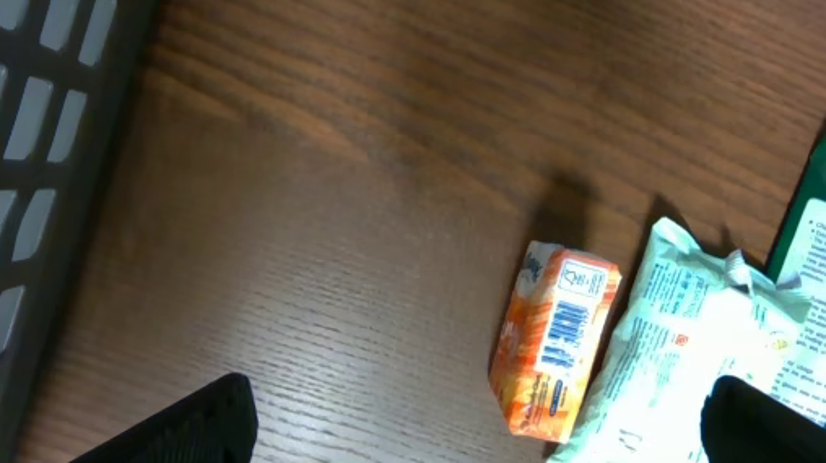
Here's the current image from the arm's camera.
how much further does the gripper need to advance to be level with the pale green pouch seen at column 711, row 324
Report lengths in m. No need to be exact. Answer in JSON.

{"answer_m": 0.12}

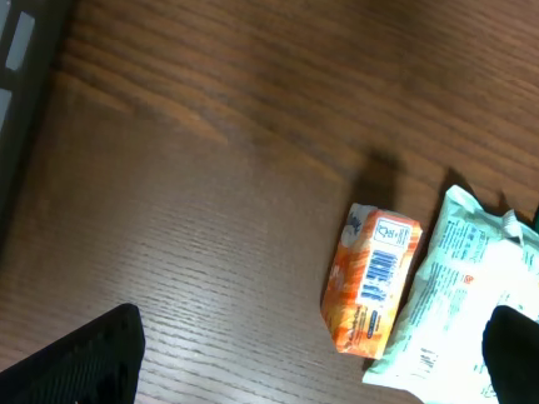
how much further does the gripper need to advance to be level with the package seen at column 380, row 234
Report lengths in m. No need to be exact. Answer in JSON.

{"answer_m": 0.10}

